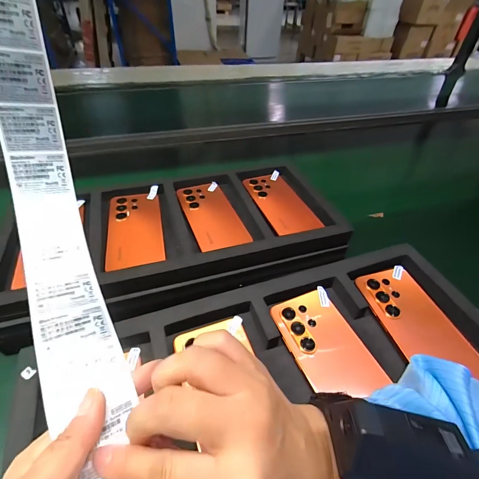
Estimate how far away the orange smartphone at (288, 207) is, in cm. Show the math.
Edges: (242, 181), (323, 227)
Actual size across the line of sight ≈ 16.0 cm
Apparent size = √((323 - 242)² + (227 - 181)²) = 93 px
Focal length ≈ 290 px
Distance = focal length · actual size / apparent size = 290 · 16.0 / 93 = 49.9 cm
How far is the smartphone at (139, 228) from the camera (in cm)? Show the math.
Edges: (135, 194), (134, 266)
Actual size across the line of sight ≈ 11.0 cm
Apparent size = √((135 - 134)² + (266 - 194)²) = 72 px
Distance = focal length · actual size / apparent size = 290 · 11.0 / 72 = 44.3 cm
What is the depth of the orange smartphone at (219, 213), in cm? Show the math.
Edges: (199, 185), (227, 247)
Actual size across the line of sight ≈ 11.1 cm
Apparent size = √((227 - 199)² + (247 - 185)²) = 68 px
Distance = focal length · actual size / apparent size = 290 · 11.1 / 68 = 47.3 cm
